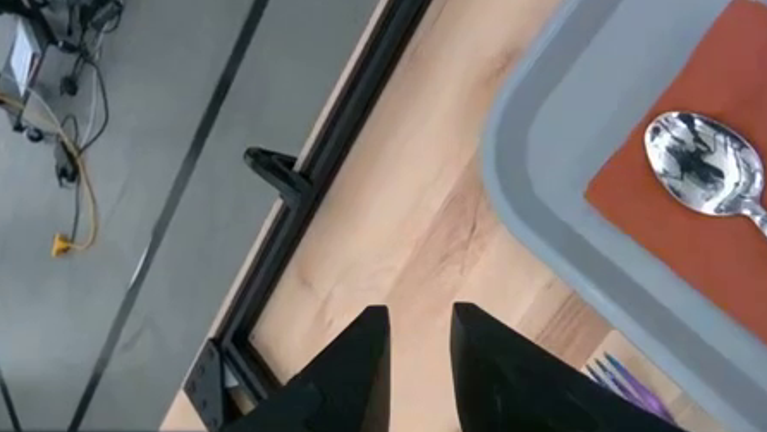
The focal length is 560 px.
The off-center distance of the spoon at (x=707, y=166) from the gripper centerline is 5.5 inches to the right.
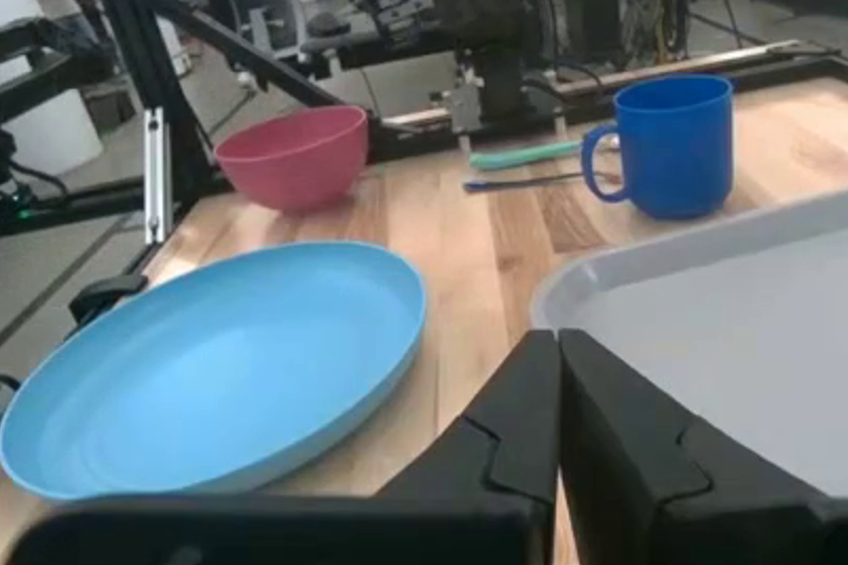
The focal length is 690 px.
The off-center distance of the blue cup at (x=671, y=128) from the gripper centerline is 4.6 inches to the right.
